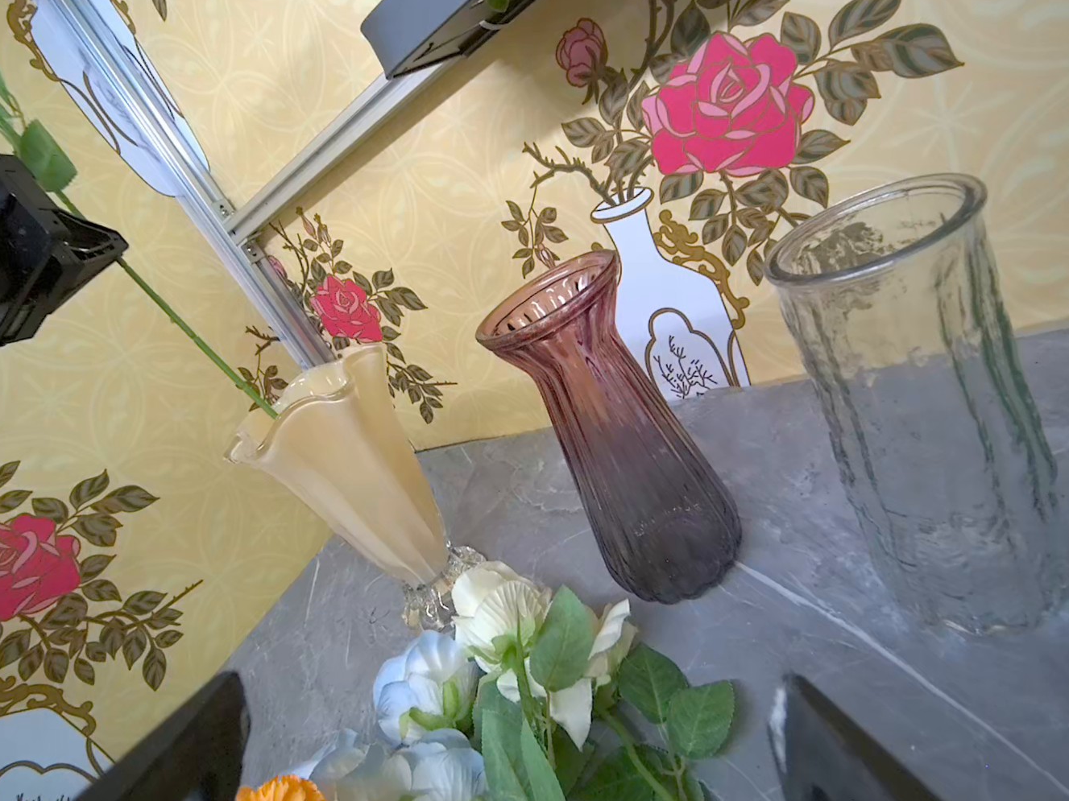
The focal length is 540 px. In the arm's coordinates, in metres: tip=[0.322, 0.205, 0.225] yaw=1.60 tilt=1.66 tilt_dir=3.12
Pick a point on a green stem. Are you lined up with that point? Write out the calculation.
Green stem: pixel (661, 793)
Spot straight below the gripper: below the image
Gap right in the image ≈ -0.024 m
Gap up in the image ≈ 0.117 m
Image right, in the arm's axes = (cos(yaw), sin(yaw)) = (cos(1.60), sin(1.60)) = (-0.029, 1.000)
Image up, in the arm's axes = (-sin(yaw), cos(yaw)) = (-1.000, -0.029)
Move = gap right × image right + gap up × image up = -0.024 × (-0.029, 1.000) + 0.117 × (-1.000, -0.029) = (-0.116, -0.027) m
Target = tip + move = (0.322, 0.205) + (-0.116, -0.027) = (0.206, 0.178) m
Length of the move = √((-0.116)² + (-0.027)²) = 0.119 m
Lined up (within 0.02 m)? 0.119 ≥ 0.02, so no
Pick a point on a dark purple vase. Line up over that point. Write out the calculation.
Dark purple vase: pixel (651, 487)
Spot straight below the gripper: below the image
Gap right in the image ≈ 0.037 m
Gap up in the image ≈ 0.232 m
Image right, in the arm's axes = (cos(yaw), sin(yaw)) = (cos(1.60), sin(1.60)) = (-0.029, 1.000)
Image up, in the arm's axes = (-sin(yaw), cos(yaw)) = (-1.000, -0.029)
Move = gap right × image right + gap up × image up = 0.037 × (-0.029, 1.000) + 0.232 × (-1.000, -0.029) = (-0.233, 0.030) m
Target = tip + move = (0.322, 0.205) + (-0.233, 0.030) = (0.089, 0.235) m
Length of the move = √((-0.233)² + 0.030²) = 0.235 m
Already lined up (within 0.02 m)? 0.235 ≥ 0.02, so no
